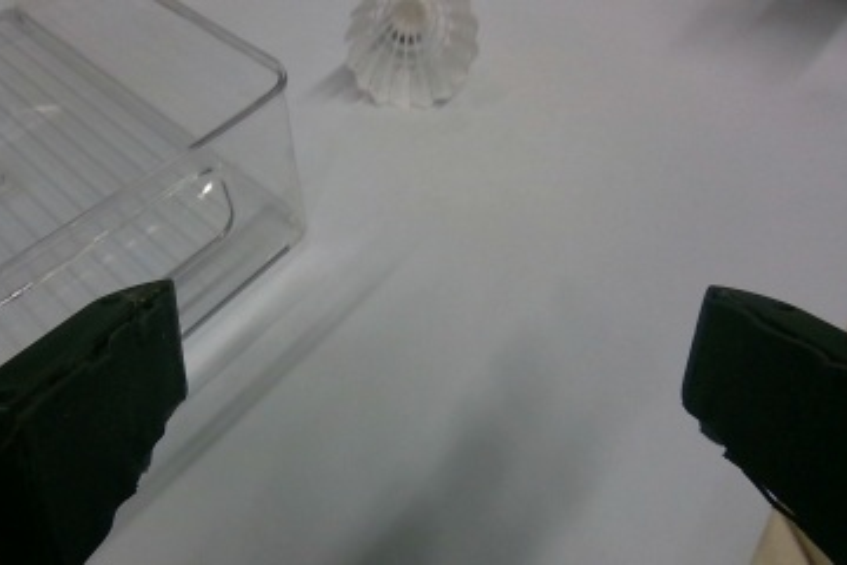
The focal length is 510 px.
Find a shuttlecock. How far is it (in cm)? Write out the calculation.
Location: (412, 36)
Edge pixels: (349, 54), (476, 54)
Span in pixels = 476 - 349 = 127 px
Physical span ~ 6.4 cm
Depth = focal length * physical span / span in pixels = 510 * 6.4 / 127 = 25.7 cm
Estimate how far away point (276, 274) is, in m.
0.210
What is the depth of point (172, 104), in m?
0.261
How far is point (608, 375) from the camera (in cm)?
19.3
